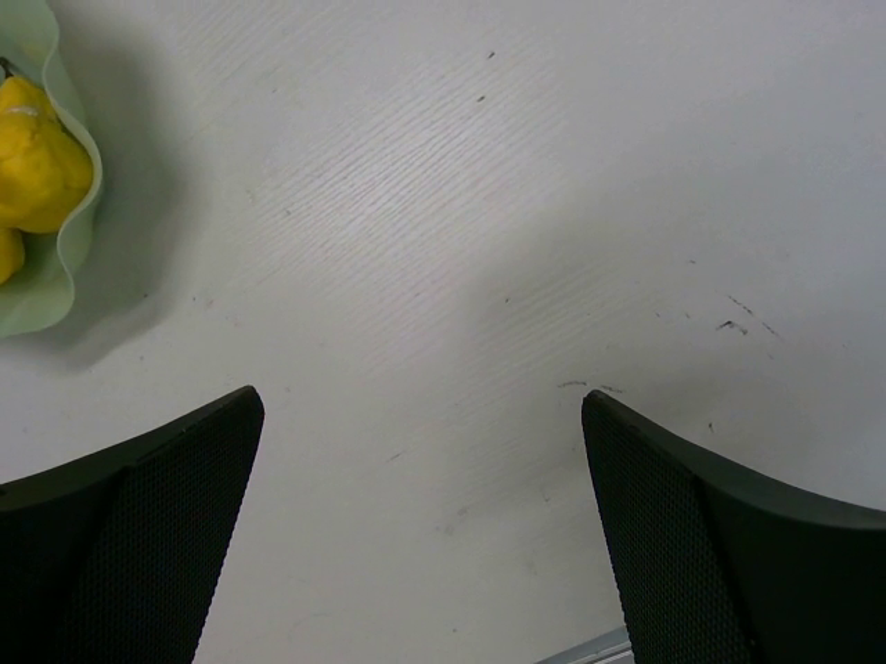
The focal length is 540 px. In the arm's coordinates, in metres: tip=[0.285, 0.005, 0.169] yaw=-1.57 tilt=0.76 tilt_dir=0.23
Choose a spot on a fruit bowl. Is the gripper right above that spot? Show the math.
Fruit bowl: at (38, 296)
Where the gripper would land: (494, 329)
Gap right in the picture ≈ -0.278 m
Gap up in the picture ≈ 0.015 m
Picture right, in the arm's axes = (cos(yaw), sin(yaw)) = (cos(-1.57), sin(-1.57)) = (0.001, -1.000)
Picture up, in the arm's axes = (-sin(yaw), cos(yaw)) = (1.000, 0.001)
Move = gap right · picture right + gap up · picture up = -0.278 · (0.001, -1.000) + 0.015 · (1.000, 0.001) = (0.015, 0.278) m
Goal = tip + move = (0.285, 0.005) + (0.015, 0.278) = (0.300, 0.283) m
Distance to move = √(0.015² + 0.278²) = 0.278 m
Lined up (within 0.02 m)? 0.278 ≥ 0.02, so no
